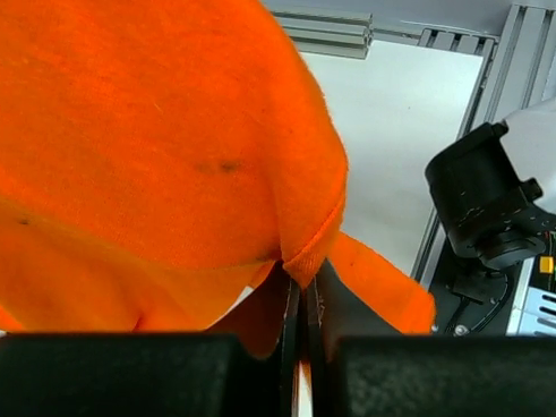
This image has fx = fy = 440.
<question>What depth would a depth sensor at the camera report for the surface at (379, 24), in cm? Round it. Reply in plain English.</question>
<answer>The surface at (379, 24) sits 58 centimetres from the camera.</answer>
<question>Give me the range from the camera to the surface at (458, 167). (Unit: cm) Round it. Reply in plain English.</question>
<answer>In this image, the depth of the surface at (458, 167) is roughly 29 centimetres.</answer>
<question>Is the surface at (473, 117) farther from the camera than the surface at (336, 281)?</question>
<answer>yes</answer>
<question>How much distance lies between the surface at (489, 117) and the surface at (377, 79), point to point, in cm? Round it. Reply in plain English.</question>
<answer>The direct distance between the surface at (489, 117) and the surface at (377, 79) works out to 14 centimetres.</answer>
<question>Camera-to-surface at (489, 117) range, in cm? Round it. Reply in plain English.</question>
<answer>The surface at (489, 117) lies at roughly 45 centimetres from the camera.</answer>
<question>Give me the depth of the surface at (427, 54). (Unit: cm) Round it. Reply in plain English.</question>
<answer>The surface at (427, 54) has a depth from the camera of 51 centimetres.</answer>
